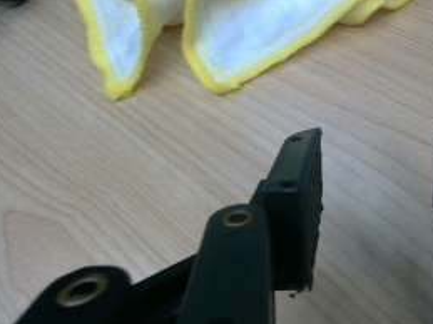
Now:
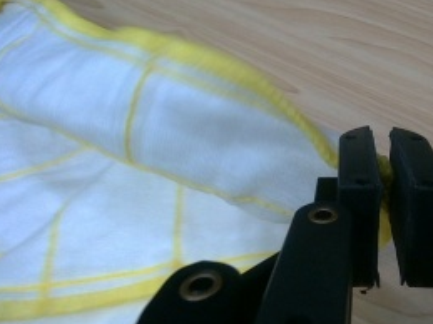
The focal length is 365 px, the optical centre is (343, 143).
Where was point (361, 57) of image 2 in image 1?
out of view
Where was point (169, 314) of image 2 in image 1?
on the gripper
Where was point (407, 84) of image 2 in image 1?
out of view
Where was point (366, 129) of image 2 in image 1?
on the gripper
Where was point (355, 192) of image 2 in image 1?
on the gripper
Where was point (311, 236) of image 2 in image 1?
on the gripper
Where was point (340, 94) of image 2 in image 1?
out of view
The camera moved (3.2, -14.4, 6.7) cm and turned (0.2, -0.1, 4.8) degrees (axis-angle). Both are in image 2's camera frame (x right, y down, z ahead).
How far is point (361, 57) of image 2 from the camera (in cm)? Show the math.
In image 1: out of view, so can't triangulate
Estimated depth ≈ 21.8 cm
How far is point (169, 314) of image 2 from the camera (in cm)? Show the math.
In image 1: it moves with the camera, so can't triangulate
Estimated depth ≈ 5.3 cm
